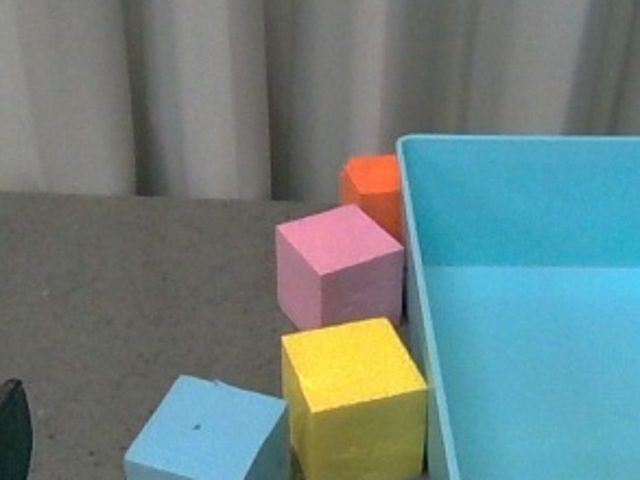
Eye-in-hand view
**Question:** What depth does the camera see pixel (285, 190) at (cm)?
**Answer:** 74.2 centimetres.

**Question:** the depth at pixel (158, 86) (cm)?
**Answer:** 69.0 centimetres.

**Question:** how far is it pixel (538, 389) to pixel (372, 468)
[cm]
**Answer:** 12.4 centimetres.

**Question:** Pixel (372, 468) — depth (cm)?
**Answer:** 44.0 centimetres.

**Question:** For this image, is pixel (617, 75) less than 90 centimetres away from the camera? Return a boolean.
**Answer:** True

